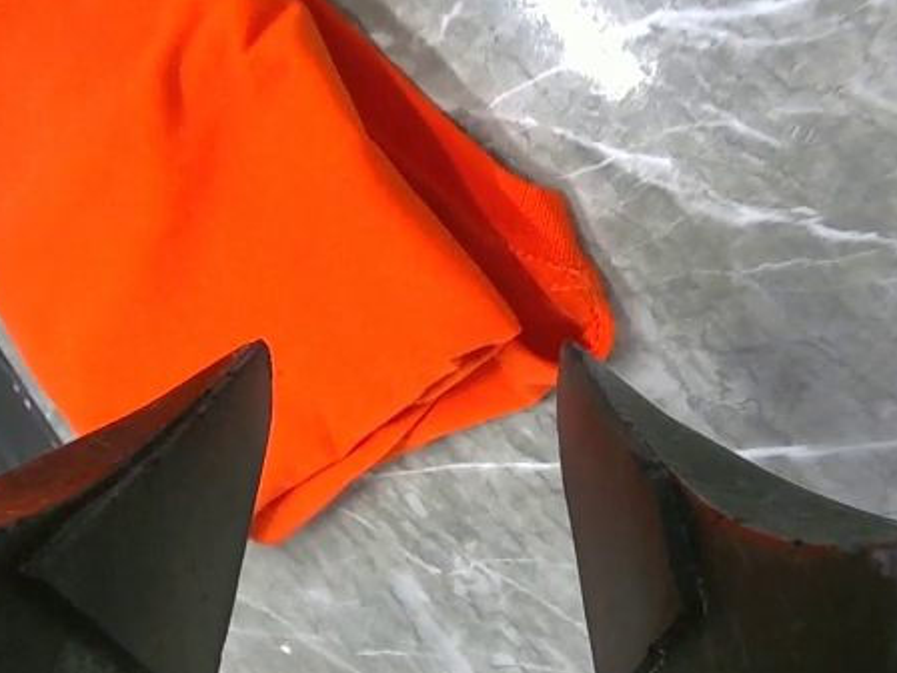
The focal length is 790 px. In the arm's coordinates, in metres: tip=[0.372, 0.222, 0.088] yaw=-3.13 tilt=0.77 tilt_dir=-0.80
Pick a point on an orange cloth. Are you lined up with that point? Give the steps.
Orange cloth: at (175, 165)
Spot straight below the gripper: (557, 269)
Offset right in the image ≈ -0.114 m
Offset up in the image ≈ 0.017 m
Image right, in the arm's axes = (cos(yaw), sin(yaw)) = (cos(-3.13), sin(-3.13)) = (-1.000, -0.012)
Image up, in the arm's axes = (-sin(yaw), cos(yaw)) = (0.012, -1.000)
Move = offset right × image right + offset up × image up = -0.114 × (-1.000, -0.012) + 0.017 × (0.012, -1.000) = (0.114, -0.016) m
New position = tip + move = (0.372, 0.222) + (0.114, -0.016) = (0.486, 0.206) m
Distance to move = √(0.114² + (-0.016)²) = 0.115 m
Lined up (within 0.02 m)? 0.115 ≥ 0.02, so no
